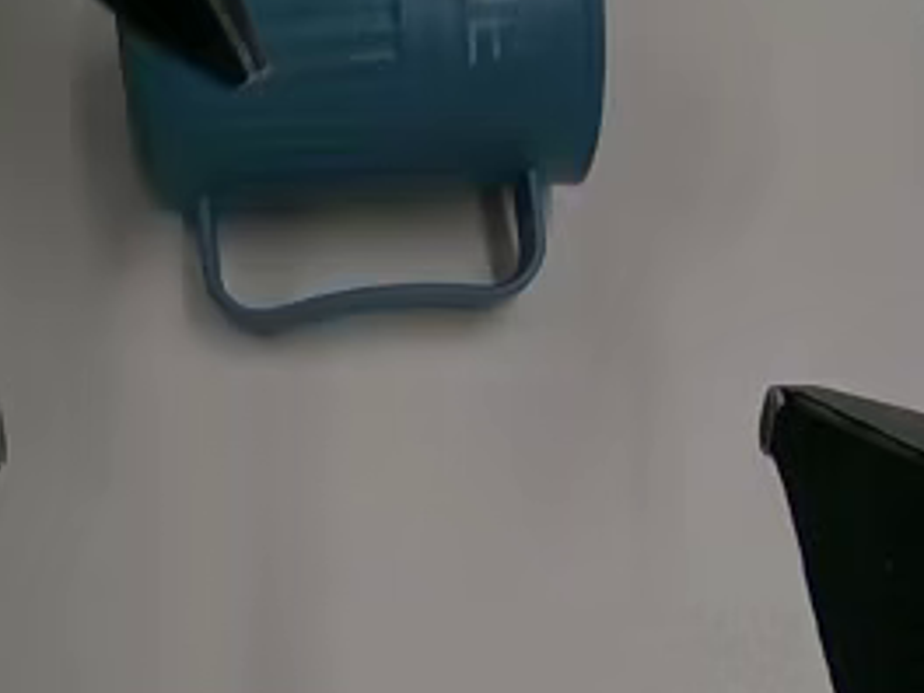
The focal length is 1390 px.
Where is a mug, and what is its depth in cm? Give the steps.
Pixel: (432, 61)
Opposite edges: (131, 111), (603, 52)
Size in pixels = √((603 - 131)² + (111 - 52)²) = 476 px
Actual size ≈ 8.7 cm
Distance from the camera = focal length × actual size / size in pixels = 1390 × 8.7 / 476 = 25.4 cm
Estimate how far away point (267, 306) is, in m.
0.281
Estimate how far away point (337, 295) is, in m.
0.276
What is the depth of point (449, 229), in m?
0.288
